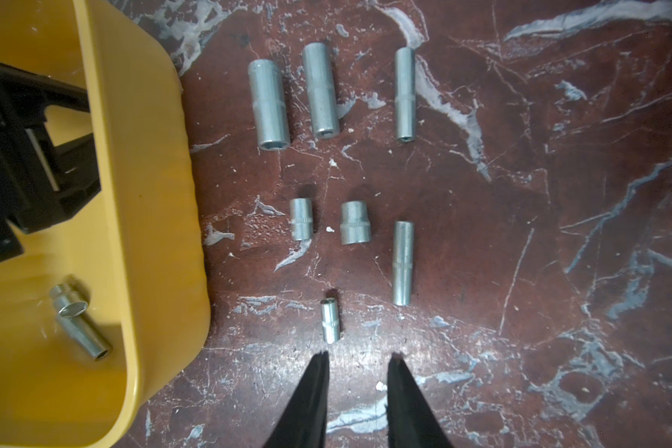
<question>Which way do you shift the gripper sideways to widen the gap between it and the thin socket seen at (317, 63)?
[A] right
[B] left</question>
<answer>A</answer>
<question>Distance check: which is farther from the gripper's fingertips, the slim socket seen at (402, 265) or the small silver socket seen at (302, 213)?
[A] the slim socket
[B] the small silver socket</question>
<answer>B</answer>
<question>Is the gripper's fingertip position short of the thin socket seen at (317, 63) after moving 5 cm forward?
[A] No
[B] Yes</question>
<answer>B</answer>
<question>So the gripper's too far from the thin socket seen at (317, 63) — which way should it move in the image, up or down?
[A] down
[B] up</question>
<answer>B</answer>
